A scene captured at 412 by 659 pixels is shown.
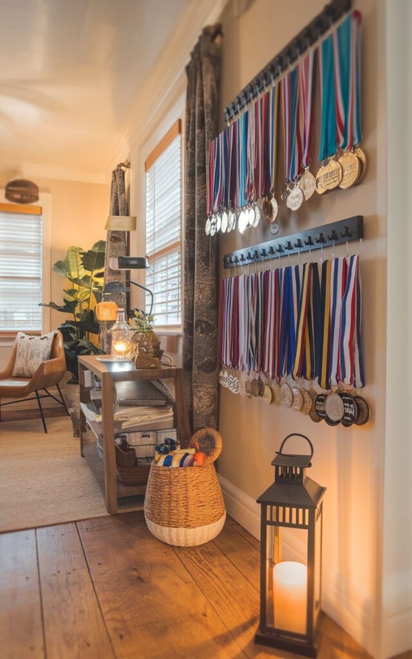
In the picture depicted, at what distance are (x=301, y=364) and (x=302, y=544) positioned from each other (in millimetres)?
682

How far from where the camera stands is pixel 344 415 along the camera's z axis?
150 cm

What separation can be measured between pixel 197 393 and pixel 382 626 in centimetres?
130

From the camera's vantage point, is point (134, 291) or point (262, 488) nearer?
point (262, 488)

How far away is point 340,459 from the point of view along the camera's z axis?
5.20ft

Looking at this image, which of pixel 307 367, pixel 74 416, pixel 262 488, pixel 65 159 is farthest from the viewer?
pixel 65 159

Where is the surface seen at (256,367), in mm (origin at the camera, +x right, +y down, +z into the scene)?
(208, 157, 1990)

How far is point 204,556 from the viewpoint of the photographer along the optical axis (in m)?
1.94

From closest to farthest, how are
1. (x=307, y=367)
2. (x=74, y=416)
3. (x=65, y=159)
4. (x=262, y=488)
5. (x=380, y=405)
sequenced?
(x=380, y=405)
(x=307, y=367)
(x=262, y=488)
(x=74, y=416)
(x=65, y=159)

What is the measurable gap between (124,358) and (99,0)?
2.00 metres

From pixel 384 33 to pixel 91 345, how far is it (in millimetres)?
3843

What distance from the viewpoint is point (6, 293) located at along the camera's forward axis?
5.29m

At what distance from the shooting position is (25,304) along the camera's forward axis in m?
5.36

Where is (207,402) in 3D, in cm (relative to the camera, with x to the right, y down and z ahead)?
(1, 37, 242)

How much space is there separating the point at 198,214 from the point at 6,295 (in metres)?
3.55

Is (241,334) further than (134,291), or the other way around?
(134,291)

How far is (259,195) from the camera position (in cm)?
196

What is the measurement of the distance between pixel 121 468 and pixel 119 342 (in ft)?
2.97

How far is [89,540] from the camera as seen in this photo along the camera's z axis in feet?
6.89

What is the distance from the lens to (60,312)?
17.8 ft

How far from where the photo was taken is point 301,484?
1.46 m

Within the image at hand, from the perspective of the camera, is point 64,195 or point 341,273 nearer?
point 341,273

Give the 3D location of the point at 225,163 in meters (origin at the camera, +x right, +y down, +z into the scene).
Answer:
(0.09, -0.76, 2.22)
